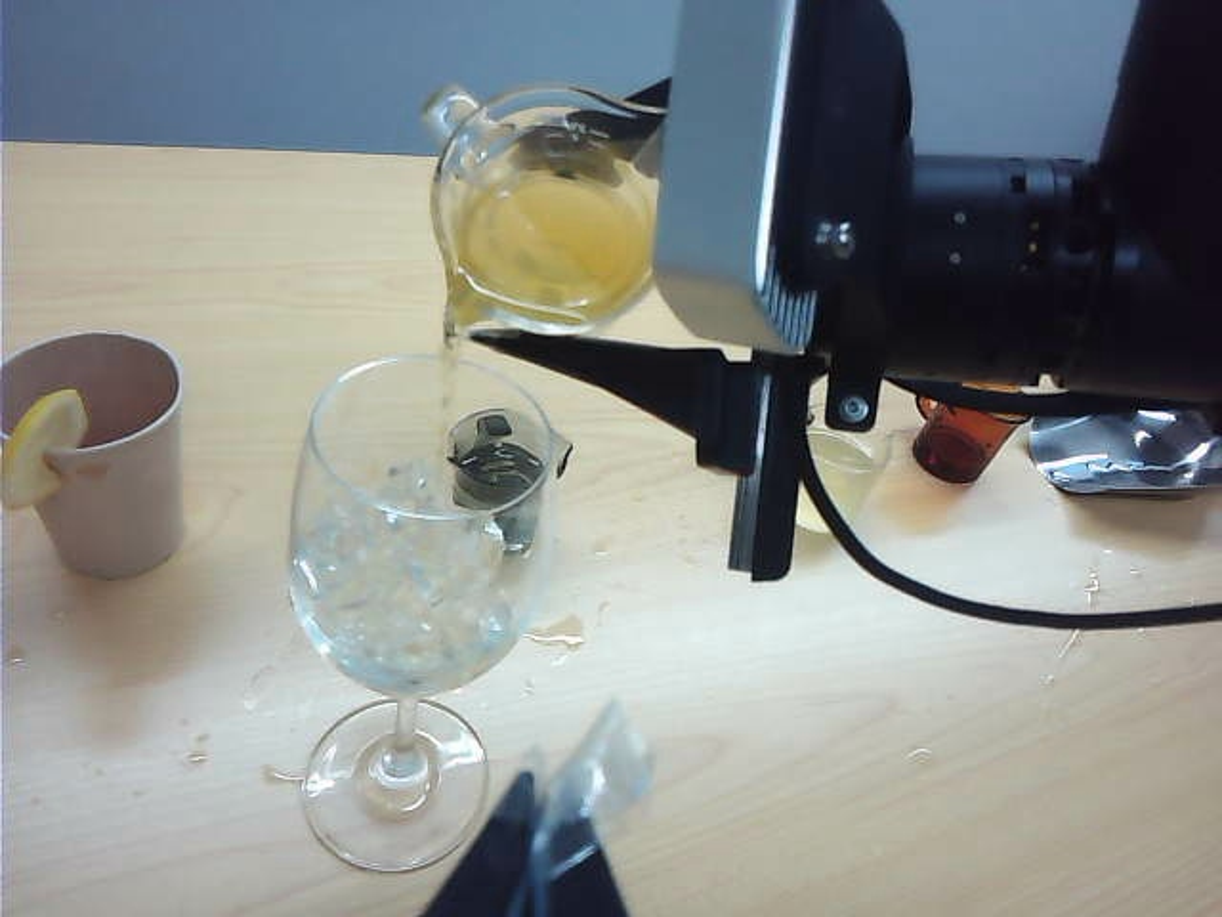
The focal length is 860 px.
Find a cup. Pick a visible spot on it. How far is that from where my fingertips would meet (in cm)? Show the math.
Where the fingertips would meet: pixel (542, 808), depth ≈ 9.5 cm
Cup: pixel (111, 520), depth ≈ 37.3 cm
Forward = object depth - fingertip depth = 37.3 - 9.5 = 27.8 cm
Right of the fingertips ≈ -21.1 cm
Down from the fingertips ≈ -1.2 cm
Straight-line distance = √(forward² + right² + down²) = √(27.8² + (-21.1)² + (-1.2)²) = 34.9 cm
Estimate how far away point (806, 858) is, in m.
0.381
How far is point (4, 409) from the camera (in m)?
0.349
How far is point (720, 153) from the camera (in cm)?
14.4
